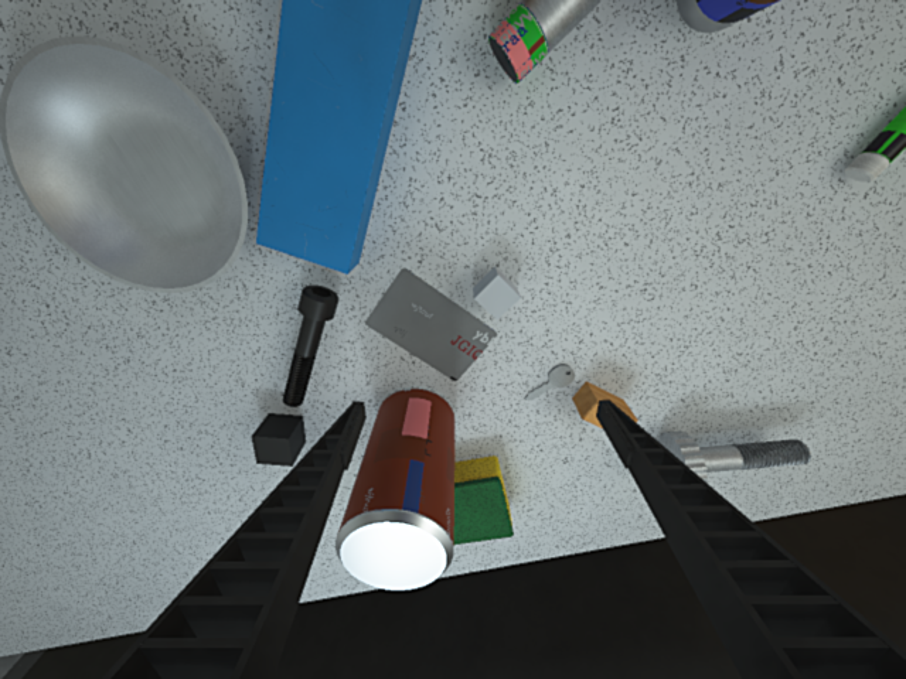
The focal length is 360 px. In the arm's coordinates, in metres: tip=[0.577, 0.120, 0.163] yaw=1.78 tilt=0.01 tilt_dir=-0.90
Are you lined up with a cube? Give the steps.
Cube: pixel (496, 293)
Where the gripper would land: (471, 303)
Offset right in the image ≈ 0.015 m
Offset up in the image ≈ 0.015 m
Image right, in the arm's axes = (cos(yaw), sin(yaw)) = (cos(1.78), sin(1.78)) = (-0.208, 0.978)
Image up, in the arm's axes = (-sin(yaw), cos(yaw)) = (-0.978, -0.208)
Move = offset right × image right + offset up × image up = 0.015 × (-0.208, 0.978) + 0.015 × (-0.978, -0.208) = (-0.018, 0.012) m
Goal = tip + move = (0.577, 0.120) + (-0.018, 0.012) = (0.559, 0.132) m
Length of the move = √((-0.018)² + 0.012²) = 0.022 m
Lined up (within 0.02 m)? 0.022 ≥ 0.02, so no
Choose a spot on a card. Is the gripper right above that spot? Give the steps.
Card: pixel (429, 326)
Where the gripper would land: (471, 303)
Offset right in the image ≈ -0.030 m
Offset up in the image ≈ -0.018 m
Image right, in the arm's axes = (cos(yaw), sin(yaw)) = (cos(1.78), sin(1.78)) = (-0.208, 0.978)
Image up, in the arm's axes = (-sin(yaw), cos(yaw)) = (-0.978, -0.208)
Move = offset right × image right + offset up × image up = -0.030 × (-0.208, 0.978) + (-0.018) × (-0.978, -0.208) = (0.024, -0.026) m
Goal = tip + move = (0.577, 0.120) + (0.024, -0.026) = (0.601, 0.094) m
Length of the move = √(0.024² + (-0.026)²) = 0.035 m
Lined up (within 0.02 m)? 0.035 ≥ 0.02, so no
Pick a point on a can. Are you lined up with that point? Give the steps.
Can: pixel (402, 495)
Where the gripper would land: (471, 303)
Offset right in the image ≈ -0.039 m
Offset up in the image ≈ -0.072 m
Image right, in the arm's axes = (cos(yaw), sin(yaw)) = (cos(1.78), sin(1.78)) = (-0.208, 0.978)
Image up, in the arm's axes = (-sin(yaw), cos(yaw)) = (-0.978, -0.208)
Move = offset right × image right + offset up × image up = -0.039 × (-0.208, 0.978) + (-0.072) × (-0.978, -0.208) = (0.079, -0.023) m
Goal = tip + move = (0.577, 0.120) + (0.079, -0.023) = (0.656, 0.097) m
Length of the move = √(0.079² + (-0.023)²) = 0.082 m
Lined up (within 0.02 m)? 0.082 ≥ 0.02, so no
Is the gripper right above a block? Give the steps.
Block: pixel (589, 402)
Where the gripper would land: (471, 303)
Offset right in the image ≈ 0.090 m
Offset up in the image ≈ -0.071 m
Image right, in the arm's axes = (cos(yaw), sin(yaw)) = (cos(1.78), sin(1.78)) = (-0.208, 0.978)
Image up, in the arm's axes = (-sin(yaw), cos(yaw)) = (-0.978, -0.208)
Move = offset right × image right + offset up × image up = 0.090 × (-0.208, 0.978) + (-0.071) × (-0.978, -0.208) = (0.051, 0.103) m
Goal = tip + move = (0.577, 0.120) + (0.051, 0.103) = (0.628, 0.223) m
Length of the move = √(0.051² + 0.103²) = 0.115 m
Lined up (within 0.02 m)? 0.115 ≥ 0.02, so no
